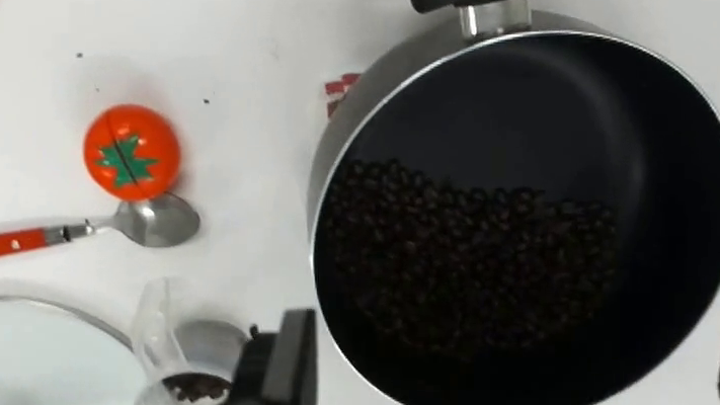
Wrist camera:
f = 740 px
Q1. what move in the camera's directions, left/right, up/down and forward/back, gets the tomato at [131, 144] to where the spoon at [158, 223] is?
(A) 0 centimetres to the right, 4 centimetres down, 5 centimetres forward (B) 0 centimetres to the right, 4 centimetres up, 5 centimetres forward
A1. (A) 0 centimetres to the right, 4 centimetres down, 5 centimetres forward

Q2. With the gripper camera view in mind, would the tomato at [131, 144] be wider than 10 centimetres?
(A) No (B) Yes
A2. (A) No

